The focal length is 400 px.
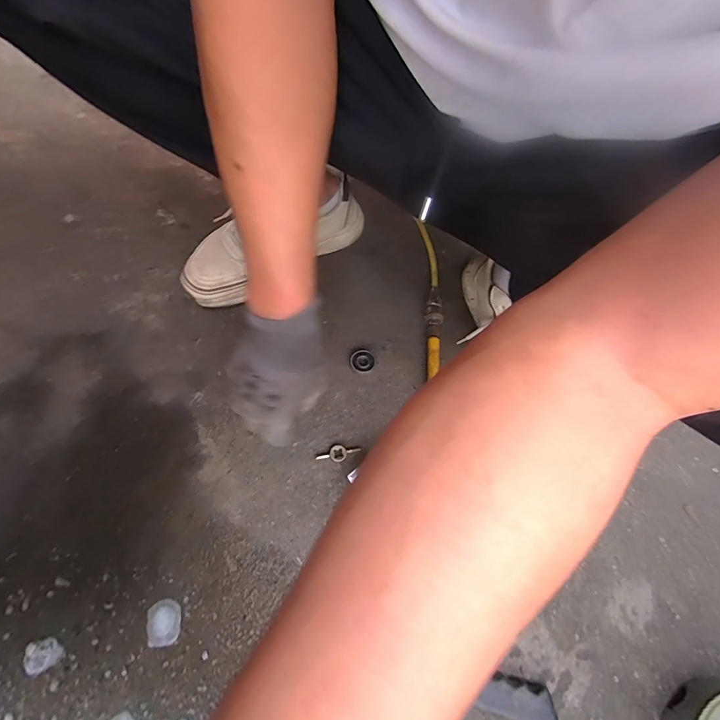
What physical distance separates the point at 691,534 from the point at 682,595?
0.252ft

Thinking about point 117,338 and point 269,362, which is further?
point 117,338

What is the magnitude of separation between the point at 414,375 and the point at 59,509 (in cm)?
41.6

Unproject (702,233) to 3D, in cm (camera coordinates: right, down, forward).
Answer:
(12.3, -4.5, 14.4)

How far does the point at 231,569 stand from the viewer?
40.1 cm

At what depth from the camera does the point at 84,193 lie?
61.2 centimetres

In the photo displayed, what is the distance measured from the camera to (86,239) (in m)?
0.575

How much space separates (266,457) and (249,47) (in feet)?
1.197

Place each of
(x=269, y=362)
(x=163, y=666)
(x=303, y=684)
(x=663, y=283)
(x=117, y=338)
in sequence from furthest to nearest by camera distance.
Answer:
(x=117, y=338)
(x=163, y=666)
(x=269, y=362)
(x=663, y=283)
(x=303, y=684)

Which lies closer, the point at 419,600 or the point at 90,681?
the point at 419,600

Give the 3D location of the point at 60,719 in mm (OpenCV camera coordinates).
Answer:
(-261, 314, 348)

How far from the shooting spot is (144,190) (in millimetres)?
621

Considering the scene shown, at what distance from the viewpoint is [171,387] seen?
481 mm

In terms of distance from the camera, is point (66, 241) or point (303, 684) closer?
point (303, 684)

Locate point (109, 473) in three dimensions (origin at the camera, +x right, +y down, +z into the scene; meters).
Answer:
(-0.274, 0.125, 0.438)

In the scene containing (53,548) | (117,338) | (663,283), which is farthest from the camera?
(117,338)

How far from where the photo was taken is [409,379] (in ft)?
1.627

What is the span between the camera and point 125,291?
0.534m

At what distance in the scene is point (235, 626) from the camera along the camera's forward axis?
380 millimetres

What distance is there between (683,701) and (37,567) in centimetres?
62.5

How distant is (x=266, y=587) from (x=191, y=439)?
178 mm

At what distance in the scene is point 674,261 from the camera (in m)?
0.147

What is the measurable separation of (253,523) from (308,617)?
318mm
